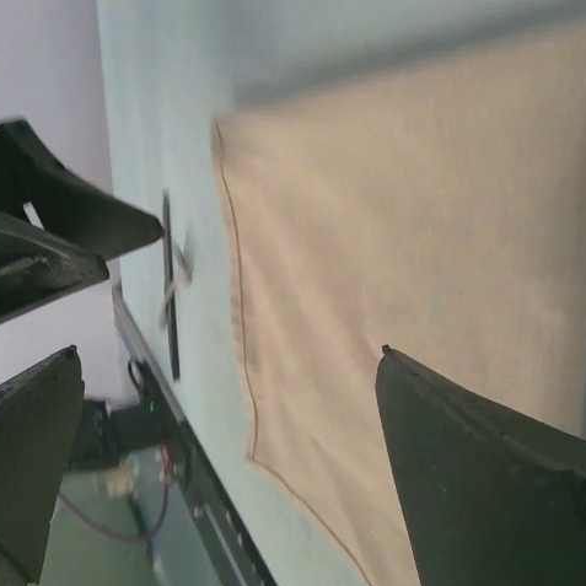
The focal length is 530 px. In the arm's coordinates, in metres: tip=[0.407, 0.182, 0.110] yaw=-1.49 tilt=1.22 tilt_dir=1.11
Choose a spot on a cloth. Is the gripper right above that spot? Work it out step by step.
Cloth: pixel (415, 178)
Going straight down, the gripper lands at: (482, 303)
Offset right in the picture ≈ -0.039 m
Offset up in the picture ≈ 0.037 m
Picture right, in the arm's axes = (cos(yaw), sin(yaw)) = (cos(-1.49), sin(-1.49)) = (0.081, -0.997)
Picture up, in the arm's axes = (-sin(yaw), cos(yaw)) = (0.997, 0.081)
Move = offset right * picture right + offset up * picture up = -0.039 * (0.081, -0.997) + 0.037 * (0.997, 0.081) = (0.034, 0.042) m
New position = tip + move = (0.407, 0.182) + (0.034, 0.042) = (0.441, 0.224) m
Distance to move = sqrt(0.034^2 + 0.042^2) = 0.054 m
Lined up (within 0.02 m)? 0.054 >= 0.02, so no
